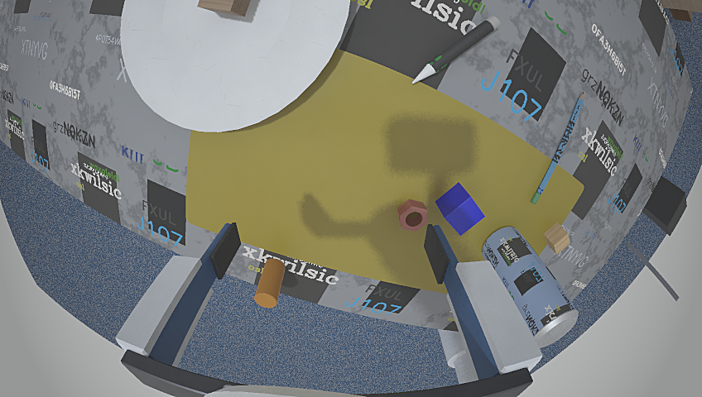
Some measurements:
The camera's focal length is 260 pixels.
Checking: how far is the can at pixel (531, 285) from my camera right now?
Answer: Somewhere near 0.187 metres.
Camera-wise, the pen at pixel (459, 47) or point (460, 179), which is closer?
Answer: The pen at pixel (459, 47) is nearer.
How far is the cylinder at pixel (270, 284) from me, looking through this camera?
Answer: The camera is 0.244 metres from the cylinder at pixel (270, 284).
